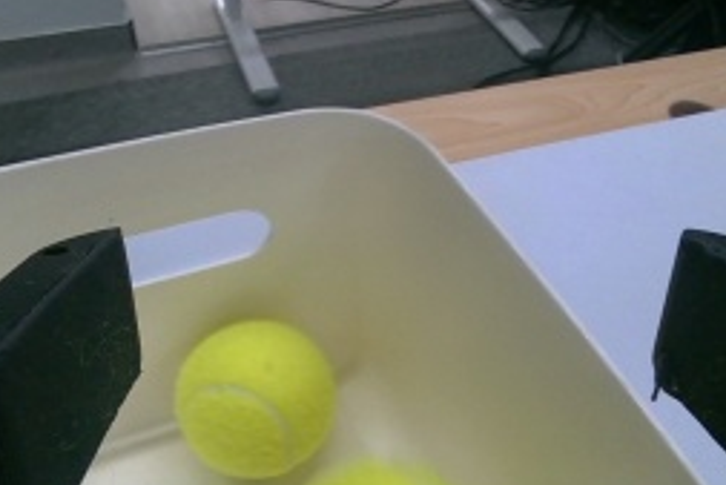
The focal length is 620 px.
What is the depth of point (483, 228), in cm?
18.4
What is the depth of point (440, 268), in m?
0.21
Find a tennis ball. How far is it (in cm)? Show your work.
Location: (253, 394)
Edge pixels: (176, 400), (334, 400)
Apparent size = 334 - 176 = 158 px
Actual size: about 6.3 cm
Distance from the camera = focal length * actual size / apparent size = 620 * 6.3 / 158 = 24.7 cm
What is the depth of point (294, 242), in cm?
24.6
